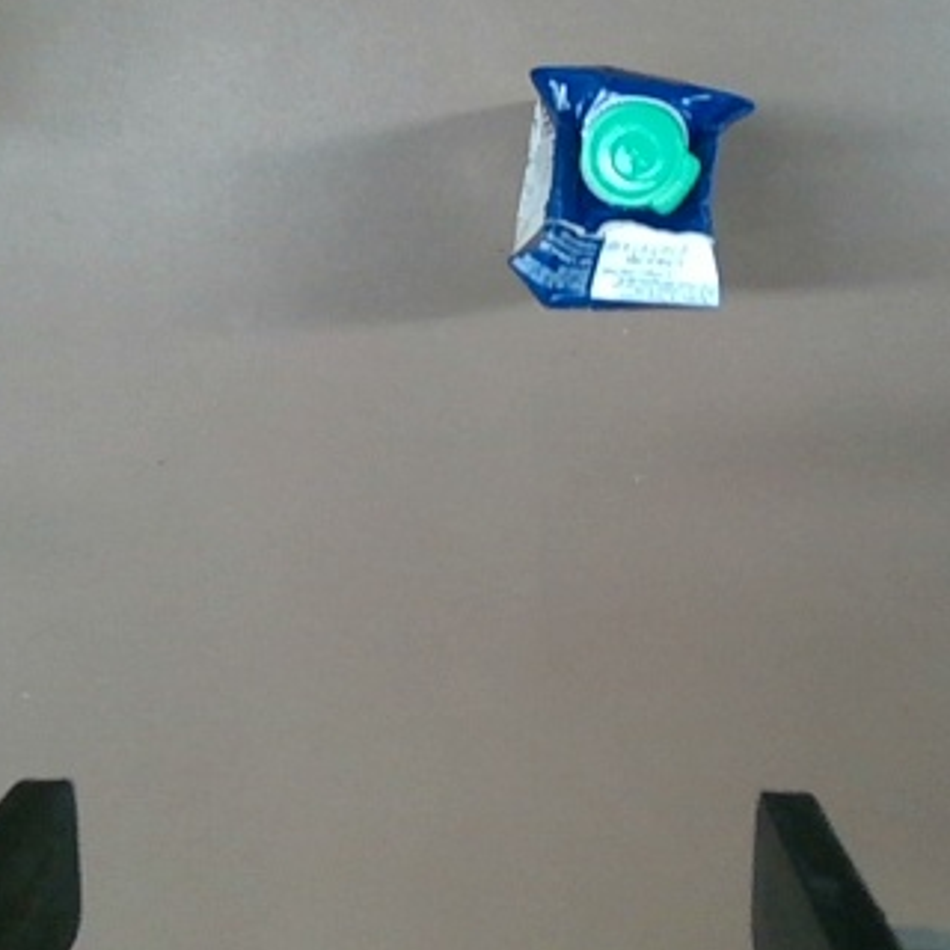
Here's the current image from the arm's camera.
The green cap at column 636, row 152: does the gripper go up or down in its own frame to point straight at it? up
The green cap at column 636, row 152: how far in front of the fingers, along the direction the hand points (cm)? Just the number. 18.8
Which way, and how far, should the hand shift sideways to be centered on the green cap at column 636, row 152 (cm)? right: 5.3
